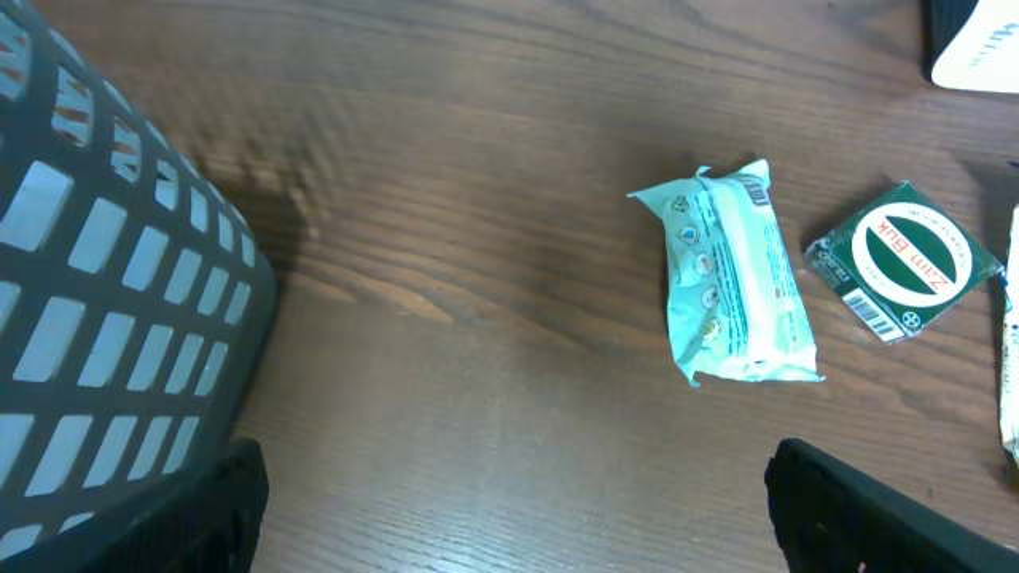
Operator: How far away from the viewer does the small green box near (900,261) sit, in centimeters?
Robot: It's about 26.0 cm away.
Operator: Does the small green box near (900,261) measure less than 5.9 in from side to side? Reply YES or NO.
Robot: YES.
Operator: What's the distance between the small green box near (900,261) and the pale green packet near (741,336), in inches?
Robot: 3.8 in
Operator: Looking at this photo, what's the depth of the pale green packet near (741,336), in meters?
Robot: Depth: 0.248 m.
